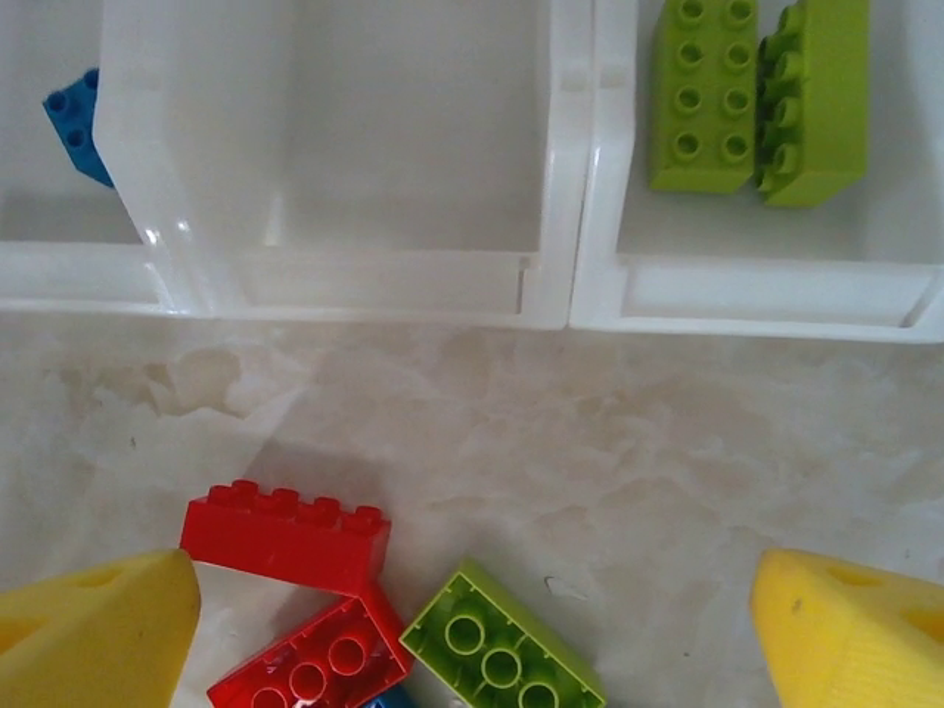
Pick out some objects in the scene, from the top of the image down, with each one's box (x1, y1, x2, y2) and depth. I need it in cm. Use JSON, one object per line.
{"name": "green toy brick", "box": [649, 0, 758, 193], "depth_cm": 19.6}
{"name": "green toy brick", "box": [757, 0, 869, 206], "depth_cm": 18.5}
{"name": "white plastic bin", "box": [571, 0, 944, 342], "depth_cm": 17.0}
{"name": "white plastic bin", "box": [96, 0, 593, 327], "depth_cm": 22.8}
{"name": "white plastic bin", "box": [0, 0, 165, 311], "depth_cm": 23.5}
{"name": "blue toy brick", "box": [43, 68, 114, 189], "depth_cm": 21.3}
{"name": "red toy brick", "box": [180, 479, 391, 596], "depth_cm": 19.0}
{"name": "green toy brick", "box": [401, 559, 606, 708], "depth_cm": 19.3}
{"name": "red toy brick", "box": [208, 584, 412, 708], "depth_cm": 19.7}

